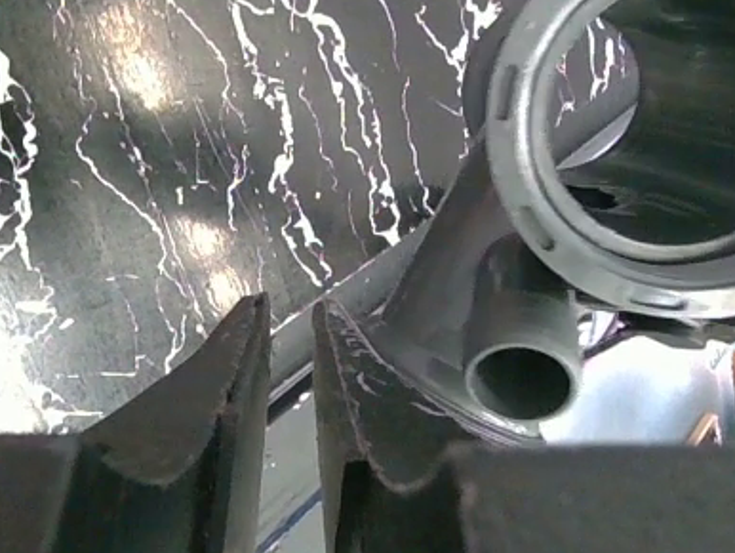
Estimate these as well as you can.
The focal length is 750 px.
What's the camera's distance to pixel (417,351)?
I'd say 175 millimetres.
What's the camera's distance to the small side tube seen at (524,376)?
I'd say 152 millimetres.
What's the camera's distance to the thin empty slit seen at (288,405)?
I'd say 409 millimetres.
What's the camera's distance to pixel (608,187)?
I'd say 179 millimetres.
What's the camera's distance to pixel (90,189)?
I'd say 309 millimetres.
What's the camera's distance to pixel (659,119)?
I'd say 182 millimetres.
